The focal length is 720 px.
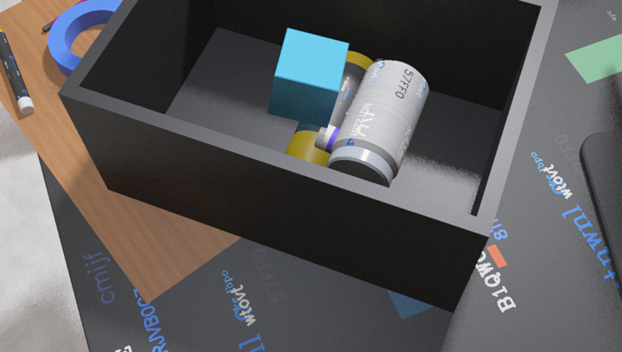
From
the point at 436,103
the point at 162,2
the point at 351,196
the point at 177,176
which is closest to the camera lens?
the point at 351,196

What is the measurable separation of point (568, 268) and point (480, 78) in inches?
8.60

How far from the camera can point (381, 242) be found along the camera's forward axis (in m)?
0.62

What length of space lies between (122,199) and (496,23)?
42.2cm

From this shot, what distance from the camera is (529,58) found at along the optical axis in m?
0.63

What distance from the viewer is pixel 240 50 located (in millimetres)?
855

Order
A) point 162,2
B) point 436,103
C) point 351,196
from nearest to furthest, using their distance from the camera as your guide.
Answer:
1. point 351,196
2. point 162,2
3. point 436,103

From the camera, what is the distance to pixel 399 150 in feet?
2.06

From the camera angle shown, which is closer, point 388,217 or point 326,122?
point 388,217

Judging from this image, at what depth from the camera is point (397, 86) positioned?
0.65 metres

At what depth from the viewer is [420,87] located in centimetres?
65.9

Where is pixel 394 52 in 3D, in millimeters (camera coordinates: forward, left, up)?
(791, -92, 136)

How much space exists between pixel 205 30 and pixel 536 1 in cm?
37.8

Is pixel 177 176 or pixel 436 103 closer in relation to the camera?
pixel 177 176

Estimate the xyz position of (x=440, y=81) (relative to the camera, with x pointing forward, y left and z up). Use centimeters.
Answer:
(80.2, -14.5, 10.6)

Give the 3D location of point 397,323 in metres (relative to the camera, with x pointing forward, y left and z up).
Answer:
(0.687, -0.082, -0.141)

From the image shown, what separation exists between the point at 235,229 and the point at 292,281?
77 mm

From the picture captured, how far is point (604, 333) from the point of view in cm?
67.9

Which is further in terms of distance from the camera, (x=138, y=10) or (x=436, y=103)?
(x=436, y=103)

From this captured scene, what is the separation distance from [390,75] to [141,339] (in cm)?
34.1

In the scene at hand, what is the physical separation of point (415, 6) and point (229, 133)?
0.24 metres

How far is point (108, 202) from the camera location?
757mm

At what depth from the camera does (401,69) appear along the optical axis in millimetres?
655
